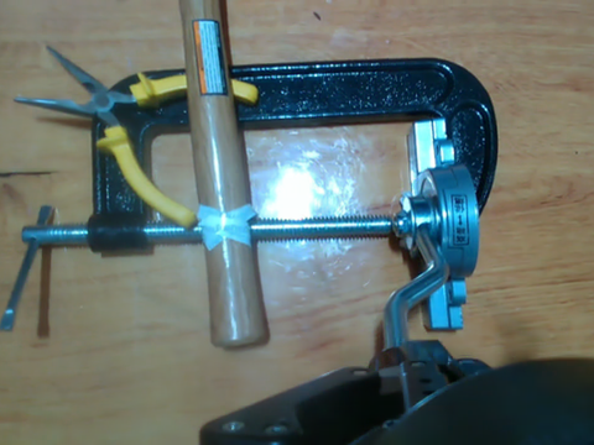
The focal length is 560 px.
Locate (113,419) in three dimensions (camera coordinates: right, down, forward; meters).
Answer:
(-0.132, 0.142, 0.411)

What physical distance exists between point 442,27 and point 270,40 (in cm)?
13.4

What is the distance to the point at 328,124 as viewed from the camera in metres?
0.428

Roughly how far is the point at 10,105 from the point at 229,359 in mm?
253

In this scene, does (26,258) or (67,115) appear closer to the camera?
(26,258)

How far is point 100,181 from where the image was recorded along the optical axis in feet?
1.354

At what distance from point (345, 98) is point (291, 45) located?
0.062 meters

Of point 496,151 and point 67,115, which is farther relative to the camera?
point 67,115

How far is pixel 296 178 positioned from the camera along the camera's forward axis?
16.78 inches

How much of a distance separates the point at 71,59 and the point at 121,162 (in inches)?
4.28

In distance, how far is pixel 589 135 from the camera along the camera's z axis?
0.420 metres

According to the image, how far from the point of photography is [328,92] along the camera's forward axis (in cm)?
42.0

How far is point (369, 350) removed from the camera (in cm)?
41.0

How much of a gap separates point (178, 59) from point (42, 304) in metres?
0.208

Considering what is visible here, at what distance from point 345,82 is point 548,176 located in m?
0.170

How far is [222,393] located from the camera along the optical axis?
41.0 centimetres

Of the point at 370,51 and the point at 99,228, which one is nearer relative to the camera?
the point at 99,228

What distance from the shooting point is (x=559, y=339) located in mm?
405

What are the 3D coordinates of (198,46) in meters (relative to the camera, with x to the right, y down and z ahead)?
(-0.067, -0.121, 0.390)

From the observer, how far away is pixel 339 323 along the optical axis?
41.3 centimetres

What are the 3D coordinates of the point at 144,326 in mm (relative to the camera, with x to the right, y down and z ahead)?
(-112, 77, 417)
